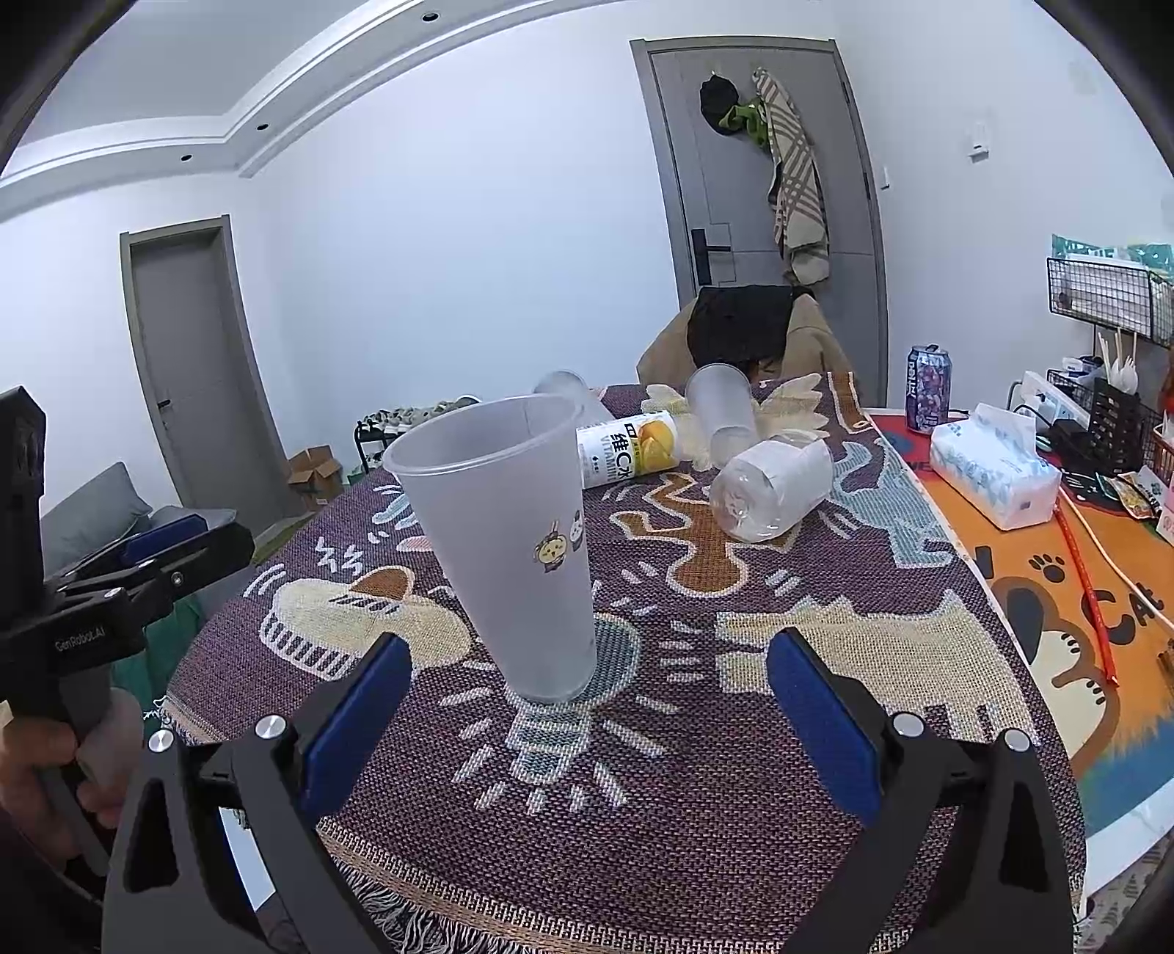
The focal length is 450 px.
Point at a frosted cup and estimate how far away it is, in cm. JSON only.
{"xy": [491, 478], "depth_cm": 15.6}
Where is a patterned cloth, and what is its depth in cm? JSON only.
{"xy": [662, 809], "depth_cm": 16.6}
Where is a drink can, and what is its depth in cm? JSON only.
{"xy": [927, 379], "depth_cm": 43.5}
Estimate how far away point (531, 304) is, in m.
1.838
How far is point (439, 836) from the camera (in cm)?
16.2
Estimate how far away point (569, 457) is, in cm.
17.6
